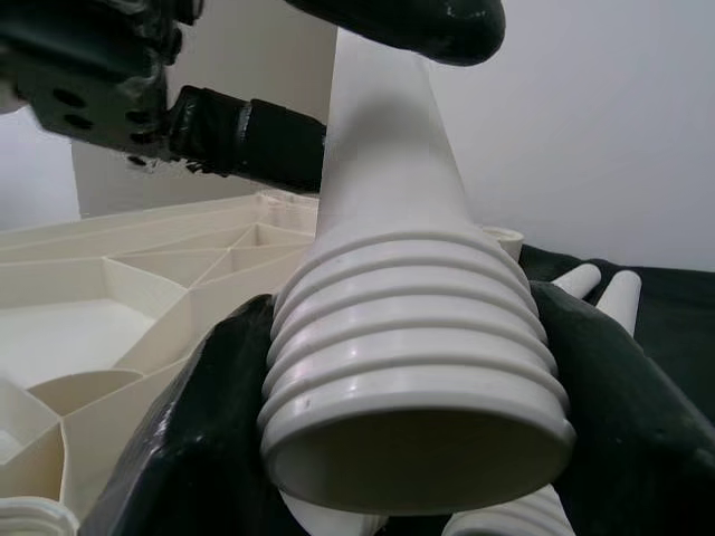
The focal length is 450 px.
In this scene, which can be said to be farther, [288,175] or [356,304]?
[288,175]

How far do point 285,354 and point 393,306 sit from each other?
1.7cm

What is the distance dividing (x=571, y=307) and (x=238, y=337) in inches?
2.11

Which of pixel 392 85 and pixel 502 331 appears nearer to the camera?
pixel 502 331

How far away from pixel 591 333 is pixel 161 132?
11.1 centimetres

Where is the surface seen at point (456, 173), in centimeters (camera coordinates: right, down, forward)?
(2.1, -1.9, 9.5)

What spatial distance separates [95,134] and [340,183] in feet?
0.220

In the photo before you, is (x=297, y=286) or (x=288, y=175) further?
(x=288, y=175)

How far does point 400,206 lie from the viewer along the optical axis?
7.8 centimetres

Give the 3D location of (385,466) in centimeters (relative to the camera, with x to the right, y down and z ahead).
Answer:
(0.5, 3.2, 7.1)

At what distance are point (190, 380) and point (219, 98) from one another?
0.097 meters

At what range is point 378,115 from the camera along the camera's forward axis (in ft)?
0.358

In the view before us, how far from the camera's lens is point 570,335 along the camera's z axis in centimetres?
6.8

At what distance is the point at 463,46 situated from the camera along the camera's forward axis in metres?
0.079

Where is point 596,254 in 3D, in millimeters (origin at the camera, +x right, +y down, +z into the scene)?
(295, -10, 555)

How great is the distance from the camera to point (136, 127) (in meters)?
0.113

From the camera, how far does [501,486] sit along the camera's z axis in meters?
0.069

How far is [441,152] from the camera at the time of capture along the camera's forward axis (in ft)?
0.323

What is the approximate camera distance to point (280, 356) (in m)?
0.065

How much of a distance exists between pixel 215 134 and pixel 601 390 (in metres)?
0.118

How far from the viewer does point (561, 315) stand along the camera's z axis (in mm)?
72
